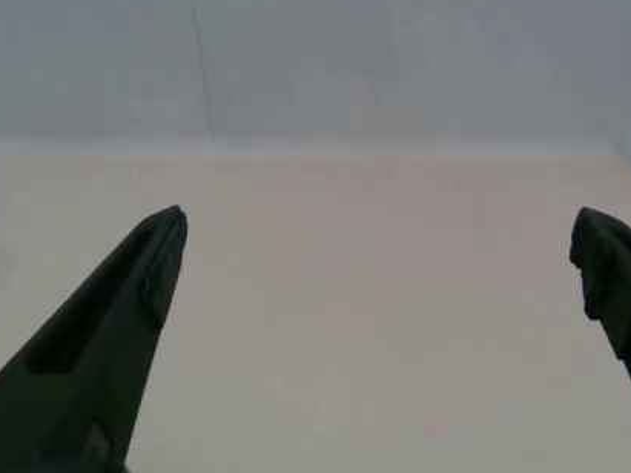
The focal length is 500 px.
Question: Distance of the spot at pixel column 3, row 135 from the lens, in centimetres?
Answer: 76.6 cm.

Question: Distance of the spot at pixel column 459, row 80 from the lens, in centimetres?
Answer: 69.1 cm.

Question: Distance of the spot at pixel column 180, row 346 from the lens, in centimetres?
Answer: 39.9 cm.

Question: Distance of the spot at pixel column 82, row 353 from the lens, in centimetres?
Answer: 8.7 cm.

